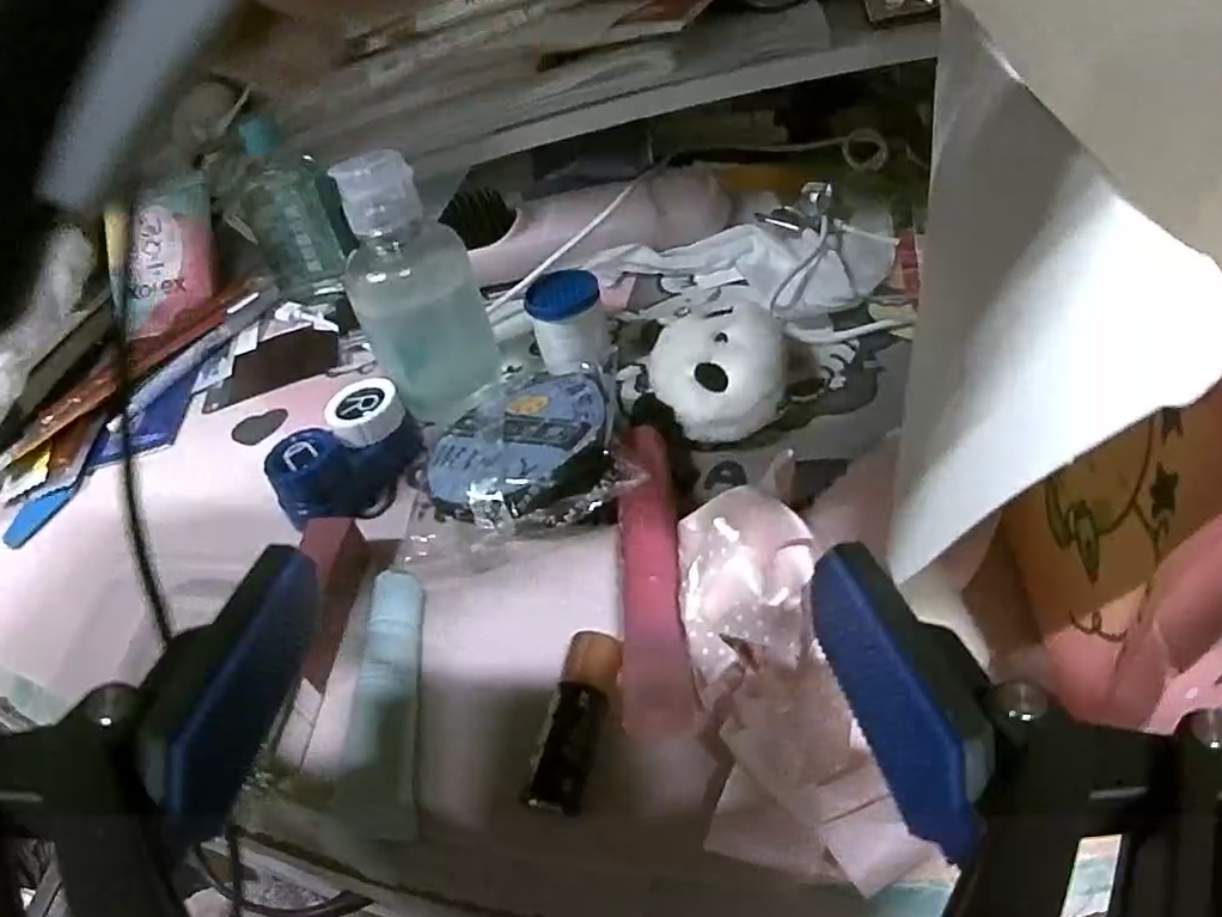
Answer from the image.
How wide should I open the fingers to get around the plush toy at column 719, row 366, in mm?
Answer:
~45 millimeters
